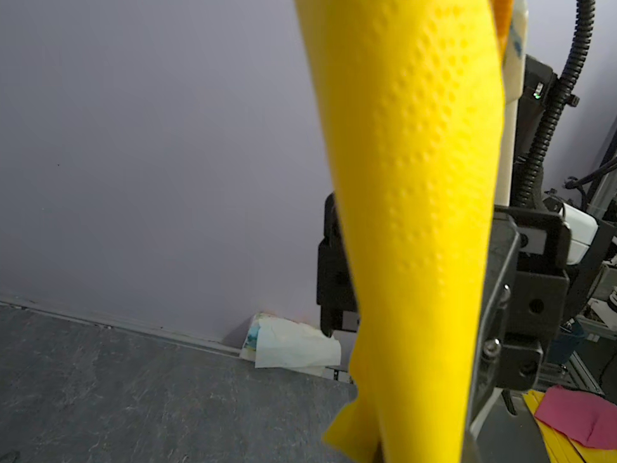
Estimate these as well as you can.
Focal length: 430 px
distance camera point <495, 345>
Estimated at 15 centimeters.
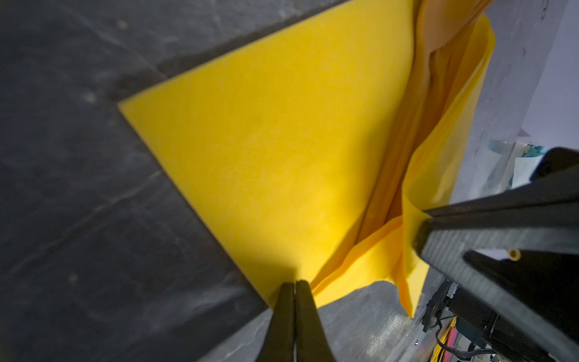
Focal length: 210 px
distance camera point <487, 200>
Estimated at 8 centimeters.
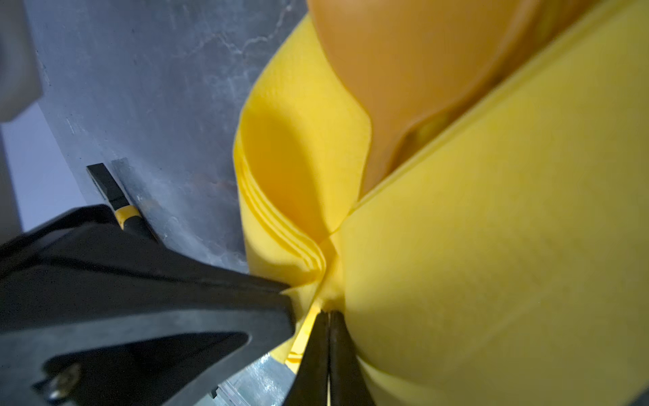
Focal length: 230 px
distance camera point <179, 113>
Estimated at 11 centimeters.
